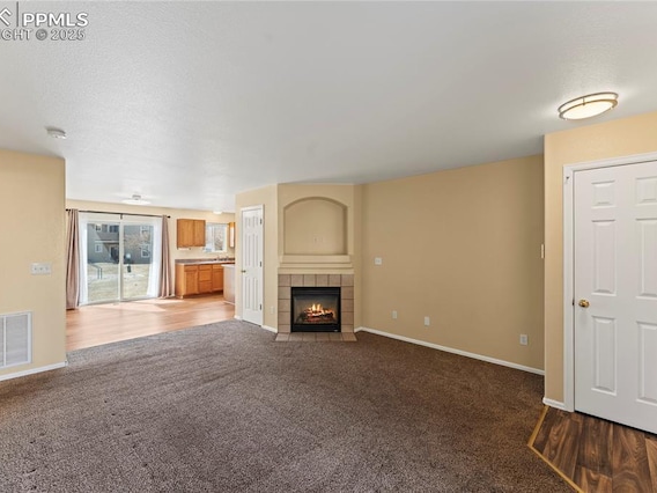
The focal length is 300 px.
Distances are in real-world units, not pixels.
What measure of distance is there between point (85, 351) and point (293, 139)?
158 inches

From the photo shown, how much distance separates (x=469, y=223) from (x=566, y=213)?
4.41 feet

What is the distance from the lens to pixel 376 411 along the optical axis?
2727 millimetres

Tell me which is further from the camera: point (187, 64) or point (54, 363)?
point (54, 363)

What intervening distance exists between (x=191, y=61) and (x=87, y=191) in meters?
5.50

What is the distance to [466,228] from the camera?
417 centimetres

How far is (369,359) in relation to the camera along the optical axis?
13.0 ft

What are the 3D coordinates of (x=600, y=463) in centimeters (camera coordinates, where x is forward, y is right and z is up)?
(217, 184, -147)

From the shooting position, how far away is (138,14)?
1293 millimetres

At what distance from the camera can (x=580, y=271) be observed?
9.17 ft

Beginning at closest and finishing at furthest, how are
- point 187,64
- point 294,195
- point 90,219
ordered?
point 187,64
point 294,195
point 90,219

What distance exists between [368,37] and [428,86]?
66 centimetres

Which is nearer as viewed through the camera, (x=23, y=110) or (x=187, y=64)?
(x=187, y=64)

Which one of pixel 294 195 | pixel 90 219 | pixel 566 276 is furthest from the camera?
pixel 90 219

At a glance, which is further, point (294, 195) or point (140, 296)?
point (140, 296)

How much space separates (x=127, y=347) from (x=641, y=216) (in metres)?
5.81

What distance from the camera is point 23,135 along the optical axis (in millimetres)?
2719

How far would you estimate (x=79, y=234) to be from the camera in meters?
6.71

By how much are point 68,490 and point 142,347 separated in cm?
269

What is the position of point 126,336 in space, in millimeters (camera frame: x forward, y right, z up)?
(4741, -3260, -1442)

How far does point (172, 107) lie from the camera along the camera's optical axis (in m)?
2.20

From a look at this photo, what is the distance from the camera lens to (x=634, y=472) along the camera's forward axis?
82.3 inches

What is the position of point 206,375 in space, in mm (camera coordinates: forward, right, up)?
(3358, -1381, -1448)
